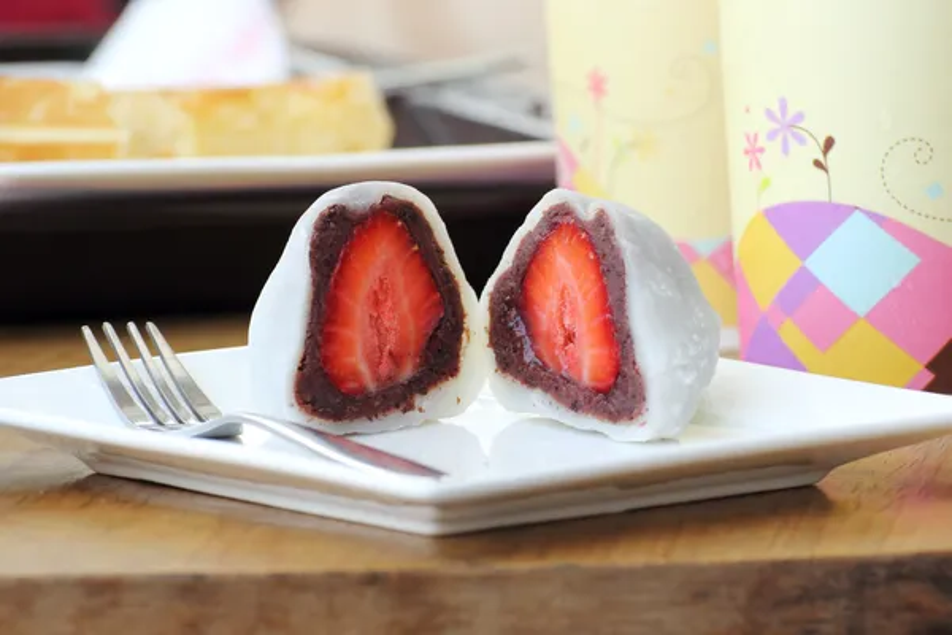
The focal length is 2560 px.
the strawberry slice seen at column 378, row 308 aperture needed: 2.5 centimeters
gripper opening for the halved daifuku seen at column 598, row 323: 4.9 centimeters
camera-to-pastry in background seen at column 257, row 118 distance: 83.9 centimeters
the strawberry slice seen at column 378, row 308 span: 4.0 centimeters
